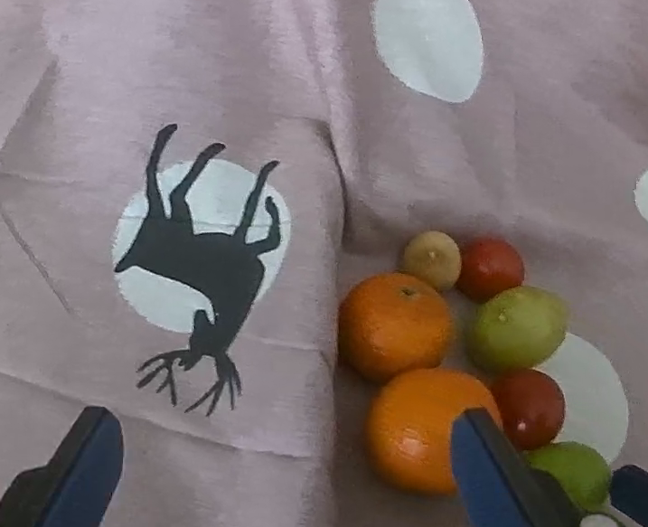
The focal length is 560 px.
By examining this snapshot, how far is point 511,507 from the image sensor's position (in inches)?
3.23

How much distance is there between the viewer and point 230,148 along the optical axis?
0.214 m

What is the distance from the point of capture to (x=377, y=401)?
166mm

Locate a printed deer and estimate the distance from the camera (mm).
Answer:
(203,280), 200 mm

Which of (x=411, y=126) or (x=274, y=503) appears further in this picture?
(x=411, y=126)

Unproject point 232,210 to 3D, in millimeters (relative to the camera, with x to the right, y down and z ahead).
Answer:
(-35, -21, 212)

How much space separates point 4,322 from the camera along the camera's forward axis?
17.3cm

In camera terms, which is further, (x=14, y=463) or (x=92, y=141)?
(x=92, y=141)

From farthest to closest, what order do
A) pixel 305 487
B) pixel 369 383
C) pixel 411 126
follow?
pixel 411 126
pixel 369 383
pixel 305 487

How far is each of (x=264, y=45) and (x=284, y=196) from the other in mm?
64

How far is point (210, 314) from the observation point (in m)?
0.195

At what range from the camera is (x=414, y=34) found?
9.37 inches

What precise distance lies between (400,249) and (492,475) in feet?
0.477

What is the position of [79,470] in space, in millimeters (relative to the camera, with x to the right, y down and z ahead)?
(-43, 37, 87)

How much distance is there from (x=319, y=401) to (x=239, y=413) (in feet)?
0.104

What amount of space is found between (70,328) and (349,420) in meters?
0.103

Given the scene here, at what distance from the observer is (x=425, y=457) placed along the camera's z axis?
0.153 metres

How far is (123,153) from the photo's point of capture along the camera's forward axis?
204 millimetres
